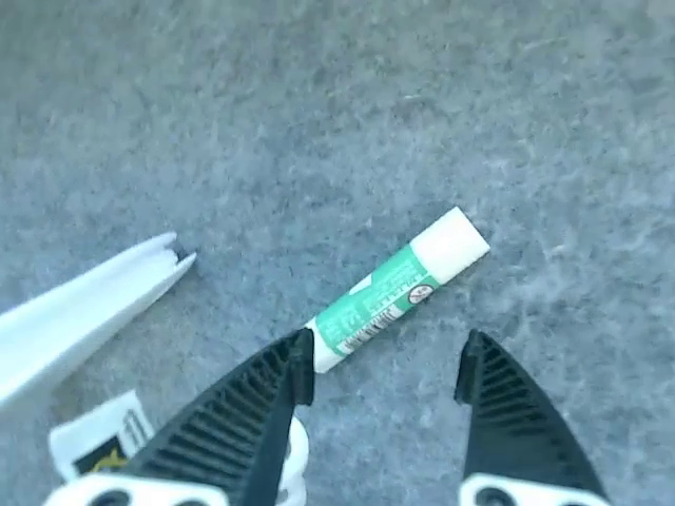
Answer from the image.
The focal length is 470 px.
- Checking: how far is the spot at pixel <402, 314> from the green-and-white stick at pixel <397, 293>? Reply in plain English.
- approx 0.7 in
- Is it more than 11 in from the camera to the green-and-white stick at pixel <397, 293>?
- nope
- What's the 3D distance the spot at pixel <236, 407> to the spot at pixel <481, 116>? Reply in plain English.
- Roughly 5.7 in in a straight line.
- Estimate the camera's range to the spot at pixel <564, 120>. Reply in plain English.
- It's roughly 6.9 in from the lens.
- Which of the spot at pixel <402, 314> and the spot at pixel <236, 407> is at the greater distance from the camera? Reply in plain English.
- The spot at pixel <402, 314> sits farther back.
